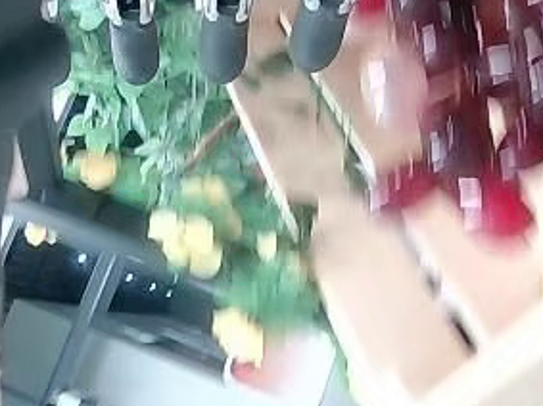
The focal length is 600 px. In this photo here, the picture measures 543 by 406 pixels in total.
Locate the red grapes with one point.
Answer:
(499,94)

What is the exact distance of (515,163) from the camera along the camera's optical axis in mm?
176

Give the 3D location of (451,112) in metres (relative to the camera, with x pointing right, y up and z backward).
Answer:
(0.049, 0.026, -0.187)

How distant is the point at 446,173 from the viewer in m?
0.19

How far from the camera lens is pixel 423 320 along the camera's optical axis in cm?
28.0

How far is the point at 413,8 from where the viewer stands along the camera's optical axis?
0.628 feet

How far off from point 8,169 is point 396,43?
6.27 inches

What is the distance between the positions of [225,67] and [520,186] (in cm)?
8.8

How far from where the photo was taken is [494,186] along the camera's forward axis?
0.18m

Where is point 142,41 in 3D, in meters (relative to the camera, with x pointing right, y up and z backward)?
(-0.036, 0.046, -0.168)

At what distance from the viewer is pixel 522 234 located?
7.47 inches

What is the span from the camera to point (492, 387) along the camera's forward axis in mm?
204

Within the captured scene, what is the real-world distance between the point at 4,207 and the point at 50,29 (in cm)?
2.7

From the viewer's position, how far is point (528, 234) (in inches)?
7.79
